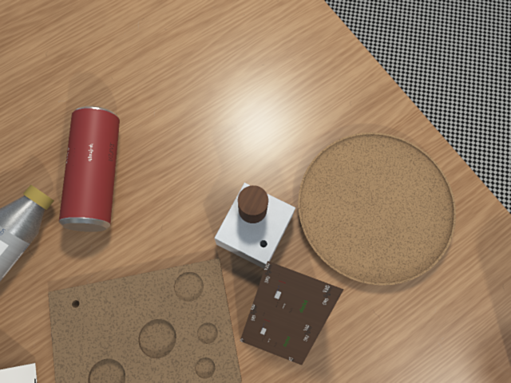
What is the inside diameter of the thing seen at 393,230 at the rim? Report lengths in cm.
18 cm.
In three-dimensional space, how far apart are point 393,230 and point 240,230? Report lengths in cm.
18 cm.
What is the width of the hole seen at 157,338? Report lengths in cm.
4 cm.
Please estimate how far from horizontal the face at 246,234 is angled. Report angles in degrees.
0 degrees.
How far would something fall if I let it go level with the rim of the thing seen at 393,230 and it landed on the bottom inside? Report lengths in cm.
1 cm.
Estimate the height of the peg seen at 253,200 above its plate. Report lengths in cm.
4 cm.
